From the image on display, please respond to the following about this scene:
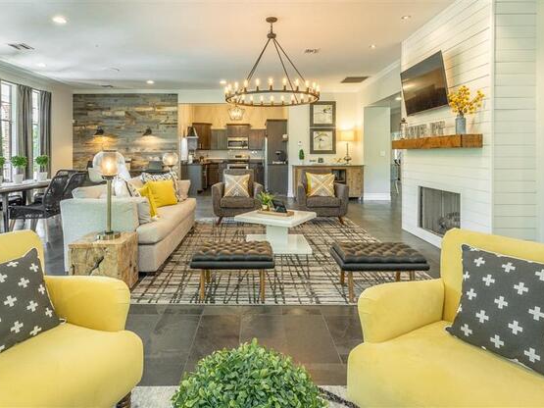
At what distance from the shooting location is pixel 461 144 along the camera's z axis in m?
4.72

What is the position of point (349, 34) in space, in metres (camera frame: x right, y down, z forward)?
(1.19, -2.61, 6.40)

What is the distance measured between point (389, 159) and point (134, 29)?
7.78m

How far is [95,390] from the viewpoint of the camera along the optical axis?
1.50 m

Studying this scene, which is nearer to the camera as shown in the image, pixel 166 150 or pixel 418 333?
pixel 418 333

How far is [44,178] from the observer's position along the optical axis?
23.2ft

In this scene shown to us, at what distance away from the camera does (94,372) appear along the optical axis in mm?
1514

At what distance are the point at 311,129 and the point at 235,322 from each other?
9.14 metres

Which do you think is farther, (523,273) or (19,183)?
(19,183)

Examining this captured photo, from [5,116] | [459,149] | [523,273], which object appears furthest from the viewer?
[5,116]

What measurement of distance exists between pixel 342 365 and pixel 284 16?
15.1 ft

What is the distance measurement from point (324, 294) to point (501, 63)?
3.08 m

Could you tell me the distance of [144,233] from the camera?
4146 mm

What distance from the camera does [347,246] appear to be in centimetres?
371

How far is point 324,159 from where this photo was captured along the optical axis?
11.6 metres

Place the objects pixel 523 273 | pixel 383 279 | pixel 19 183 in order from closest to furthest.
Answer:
pixel 523 273 → pixel 383 279 → pixel 19 183

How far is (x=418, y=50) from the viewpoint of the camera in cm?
644

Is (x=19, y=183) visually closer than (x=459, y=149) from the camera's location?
No

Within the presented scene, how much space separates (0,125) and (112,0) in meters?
5.02

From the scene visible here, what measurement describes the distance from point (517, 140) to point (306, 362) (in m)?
3.52

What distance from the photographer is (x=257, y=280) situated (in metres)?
4.11

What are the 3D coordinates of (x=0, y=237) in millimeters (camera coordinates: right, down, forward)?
(-1282, 160, 1899)

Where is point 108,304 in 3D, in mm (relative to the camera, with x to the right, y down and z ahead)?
(-732, 449, 1815)
